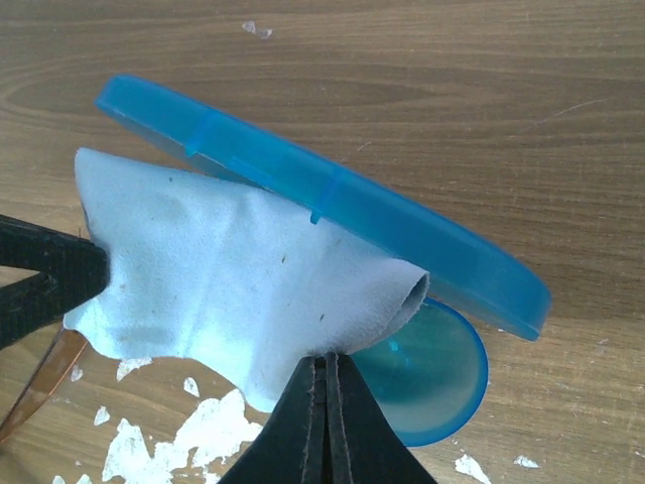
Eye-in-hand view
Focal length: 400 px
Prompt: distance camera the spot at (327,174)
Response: Around 3.7 in.

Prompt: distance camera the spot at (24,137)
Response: Around 9.3 in.

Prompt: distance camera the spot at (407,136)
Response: Around 6.5 in.

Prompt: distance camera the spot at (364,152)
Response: Around 6.7 in.

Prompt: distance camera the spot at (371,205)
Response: Around 3.6 in.

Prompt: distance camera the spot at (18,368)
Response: Around 8.7 in.

